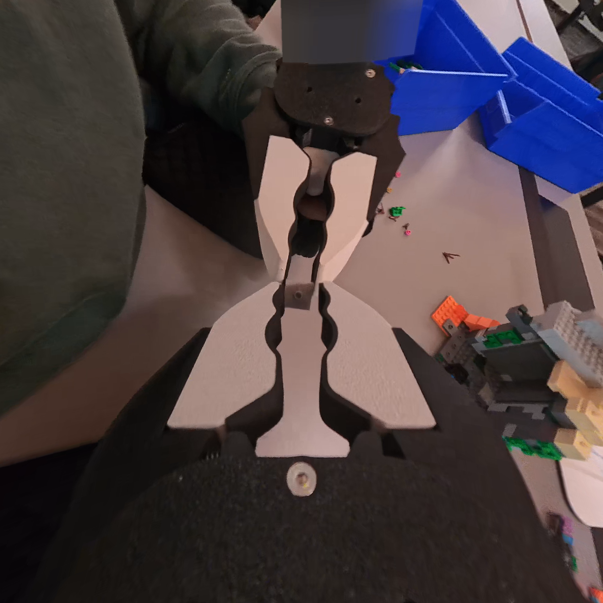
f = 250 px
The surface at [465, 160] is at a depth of 0.468 m.
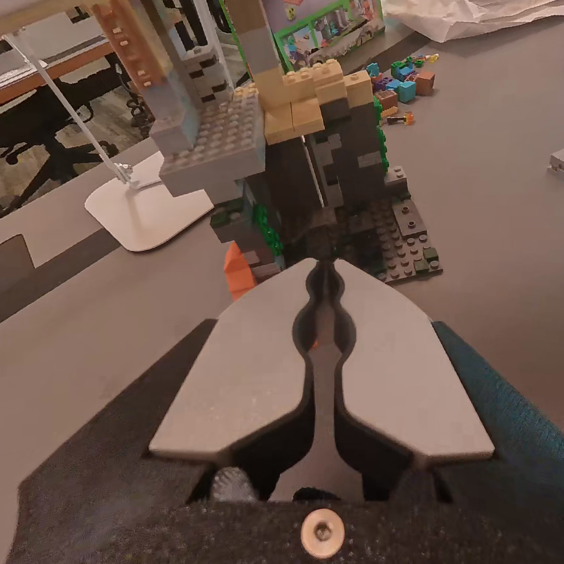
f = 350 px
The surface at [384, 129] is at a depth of 0.330 m.
